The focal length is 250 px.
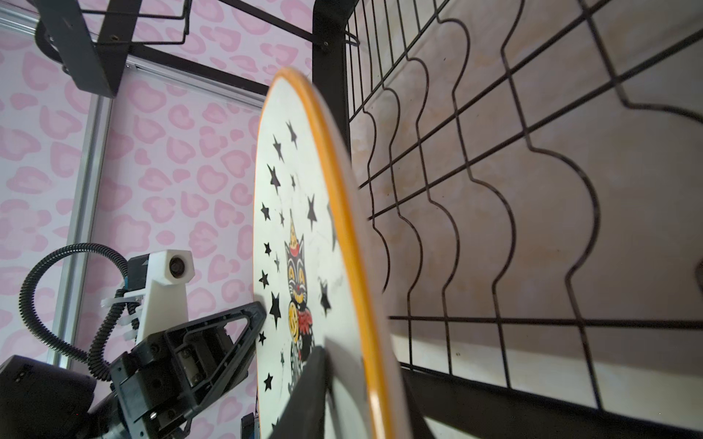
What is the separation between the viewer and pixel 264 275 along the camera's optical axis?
0.20 meters

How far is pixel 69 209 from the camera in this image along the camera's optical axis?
51.7 cm

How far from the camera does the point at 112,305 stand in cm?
22.5

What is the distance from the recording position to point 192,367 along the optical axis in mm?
199

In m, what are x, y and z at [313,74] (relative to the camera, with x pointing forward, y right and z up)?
(0.293, -0.043, 0.164)

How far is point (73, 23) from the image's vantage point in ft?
0.40

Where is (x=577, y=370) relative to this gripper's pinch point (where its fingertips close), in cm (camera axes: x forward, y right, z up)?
(2.6, 11.3, -1.8)

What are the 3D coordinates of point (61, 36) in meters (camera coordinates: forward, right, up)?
(0.125, -0.147, 0.089)

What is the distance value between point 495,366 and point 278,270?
15.1 centimetres

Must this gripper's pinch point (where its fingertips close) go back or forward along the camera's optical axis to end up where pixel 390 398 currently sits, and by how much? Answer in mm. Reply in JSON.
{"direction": "back", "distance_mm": 41}

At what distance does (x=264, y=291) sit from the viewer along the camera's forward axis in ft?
0.67

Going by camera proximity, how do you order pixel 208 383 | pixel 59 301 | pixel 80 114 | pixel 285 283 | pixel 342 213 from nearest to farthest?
pixel 342 213
pixel 285 283
pixel 208 383
pixel 59 301
pixel 80 114

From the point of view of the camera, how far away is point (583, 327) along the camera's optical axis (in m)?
0.12

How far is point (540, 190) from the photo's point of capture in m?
0.14

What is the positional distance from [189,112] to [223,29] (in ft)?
0.76

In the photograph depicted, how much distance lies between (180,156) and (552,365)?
76.2 cm

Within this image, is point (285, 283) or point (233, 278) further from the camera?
point (233, 278)

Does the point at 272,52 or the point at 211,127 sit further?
the point at 211,127

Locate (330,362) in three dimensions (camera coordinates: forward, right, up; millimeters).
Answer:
(82, -6, -44)

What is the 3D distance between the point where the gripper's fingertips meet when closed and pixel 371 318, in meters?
0.05

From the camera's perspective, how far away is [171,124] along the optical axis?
0.62m

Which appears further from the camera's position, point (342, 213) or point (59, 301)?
point (59, 301)

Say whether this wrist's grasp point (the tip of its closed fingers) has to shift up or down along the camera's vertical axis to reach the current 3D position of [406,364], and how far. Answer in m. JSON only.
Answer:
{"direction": "down", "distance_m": 0.068}

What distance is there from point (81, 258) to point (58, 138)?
0.802 feet

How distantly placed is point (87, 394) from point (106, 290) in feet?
1.50

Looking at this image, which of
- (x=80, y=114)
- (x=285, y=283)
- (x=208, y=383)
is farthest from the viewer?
(x=80, y=114)

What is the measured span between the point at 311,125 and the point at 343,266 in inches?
1.66
